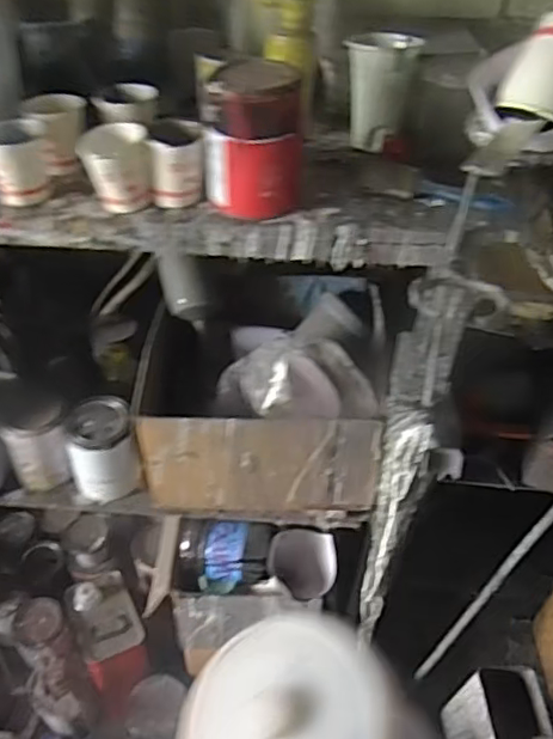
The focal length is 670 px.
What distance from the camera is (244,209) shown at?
0.774m

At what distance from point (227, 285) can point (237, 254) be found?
0.307 metres

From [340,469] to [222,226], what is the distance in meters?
0.394

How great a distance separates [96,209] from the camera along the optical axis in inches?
31.23

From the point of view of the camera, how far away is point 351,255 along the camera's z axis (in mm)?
790

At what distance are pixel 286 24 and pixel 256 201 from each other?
262mm

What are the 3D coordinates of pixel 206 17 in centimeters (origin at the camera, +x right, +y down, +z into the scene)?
(-11.2, -55.0, 110.2)

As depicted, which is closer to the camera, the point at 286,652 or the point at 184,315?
the point at 286,652

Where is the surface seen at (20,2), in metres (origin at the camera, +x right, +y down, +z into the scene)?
(-0.386, -0.548, 1.046)

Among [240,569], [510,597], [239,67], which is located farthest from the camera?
[510,597]

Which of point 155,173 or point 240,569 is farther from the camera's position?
point 240,569

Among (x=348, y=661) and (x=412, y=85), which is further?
(x=412, y=85)

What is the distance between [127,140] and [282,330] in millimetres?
465

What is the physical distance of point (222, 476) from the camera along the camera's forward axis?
0.973 meters

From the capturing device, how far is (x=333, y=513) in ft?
3.431

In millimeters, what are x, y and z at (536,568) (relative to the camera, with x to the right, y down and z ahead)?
(576, 443, 1482)

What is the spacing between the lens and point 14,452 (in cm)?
102.7

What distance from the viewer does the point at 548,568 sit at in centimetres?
146.6

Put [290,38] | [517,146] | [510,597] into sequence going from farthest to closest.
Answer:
[510,597], [290,38], [517,146]

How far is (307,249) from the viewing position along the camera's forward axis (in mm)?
789

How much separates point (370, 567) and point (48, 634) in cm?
70.1

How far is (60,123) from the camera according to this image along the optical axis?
2.672 ft

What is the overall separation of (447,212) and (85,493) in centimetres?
68.3
